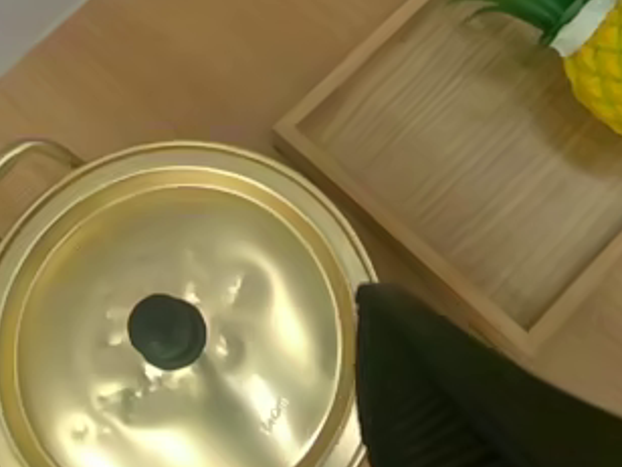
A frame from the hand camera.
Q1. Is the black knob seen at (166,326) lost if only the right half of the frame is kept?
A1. Yes.

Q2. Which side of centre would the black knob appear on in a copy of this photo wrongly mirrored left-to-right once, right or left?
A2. Right.

